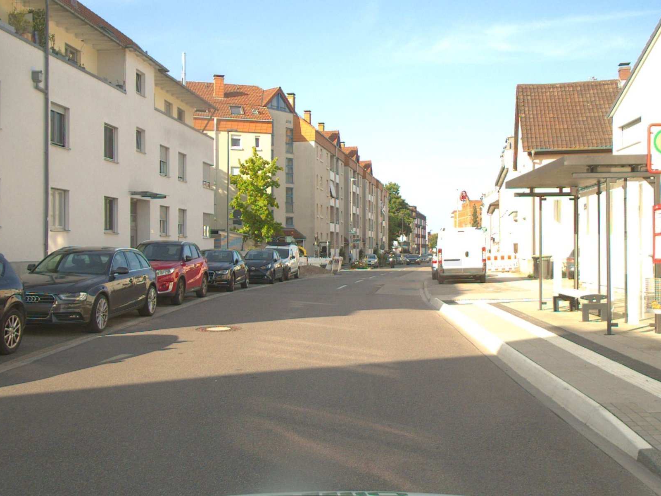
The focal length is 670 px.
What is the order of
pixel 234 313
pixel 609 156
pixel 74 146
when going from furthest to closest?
pixel 74 146 > pixel 234 313 > pixel 609 156

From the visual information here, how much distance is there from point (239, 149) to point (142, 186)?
3206 centimetres

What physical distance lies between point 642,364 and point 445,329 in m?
4.92

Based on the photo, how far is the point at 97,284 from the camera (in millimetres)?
11563

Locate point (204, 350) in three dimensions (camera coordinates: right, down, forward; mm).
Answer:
(-1825, 1414, 9643)

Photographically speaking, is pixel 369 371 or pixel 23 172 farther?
pixel 23 172

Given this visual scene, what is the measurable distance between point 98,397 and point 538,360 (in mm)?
5094

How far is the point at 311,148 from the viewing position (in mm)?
66208

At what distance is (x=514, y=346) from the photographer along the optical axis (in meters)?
9.30

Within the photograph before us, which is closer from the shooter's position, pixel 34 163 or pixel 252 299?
pixel 252 299

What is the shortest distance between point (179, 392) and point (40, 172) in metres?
17.0

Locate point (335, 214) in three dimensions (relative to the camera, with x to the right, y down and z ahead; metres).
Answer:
(0.54, -3.67, 76.82)

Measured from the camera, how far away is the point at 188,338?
11000 millimetres

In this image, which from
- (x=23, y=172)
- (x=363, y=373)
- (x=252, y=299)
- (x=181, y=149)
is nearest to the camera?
(x=363, y=373)

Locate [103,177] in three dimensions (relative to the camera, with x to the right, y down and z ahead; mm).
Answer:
(-8810, -2612, 25726)

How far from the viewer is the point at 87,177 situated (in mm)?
24507

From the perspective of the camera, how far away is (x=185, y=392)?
6.89 meters

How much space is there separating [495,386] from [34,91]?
1883 centimetres

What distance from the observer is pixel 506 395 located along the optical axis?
698 cm

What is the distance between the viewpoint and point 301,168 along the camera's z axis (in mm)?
66410

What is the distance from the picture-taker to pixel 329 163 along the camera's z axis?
3014 inches

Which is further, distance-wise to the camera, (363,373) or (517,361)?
(517,361)

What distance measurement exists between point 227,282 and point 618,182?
14750mm
